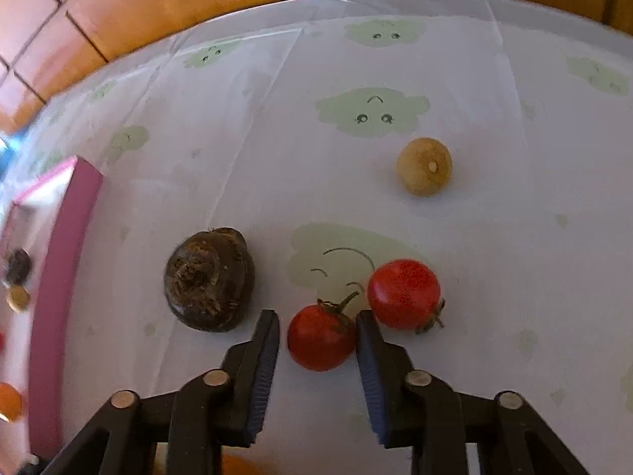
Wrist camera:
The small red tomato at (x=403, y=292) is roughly 28 mm across.
